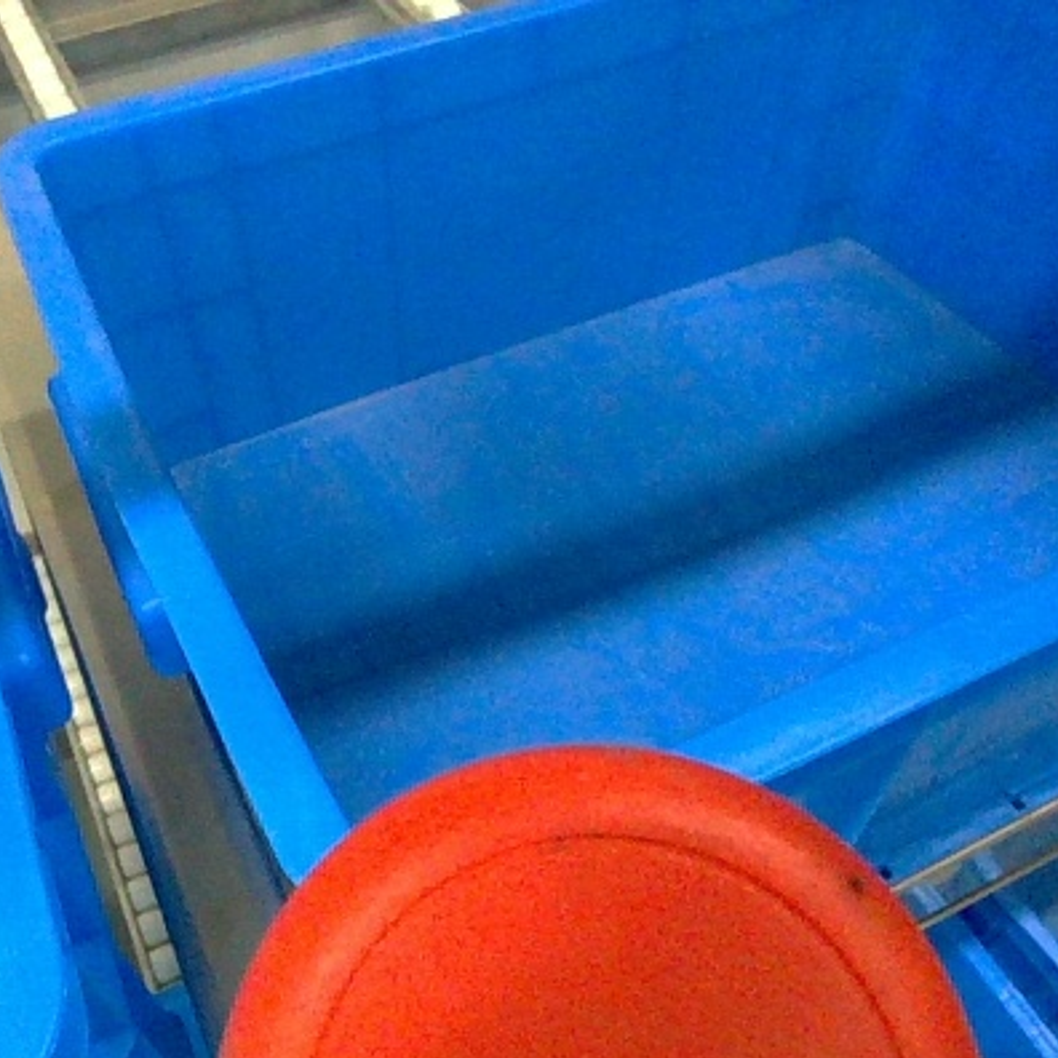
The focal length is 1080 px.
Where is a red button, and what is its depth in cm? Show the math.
Position in the image: (597, 1016)
Endpoints: (233, 1015), (963, 1015)
Apparent size = 963 − 233 = 730 px
Actual size ≈ 4.8 cm
Distance from the camera = focal length × actual size / apparent size = 1080 × 4.8 / 730 = 7.1 cm
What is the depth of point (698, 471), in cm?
48.9
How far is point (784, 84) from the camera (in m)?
0.481
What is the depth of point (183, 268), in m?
0.416
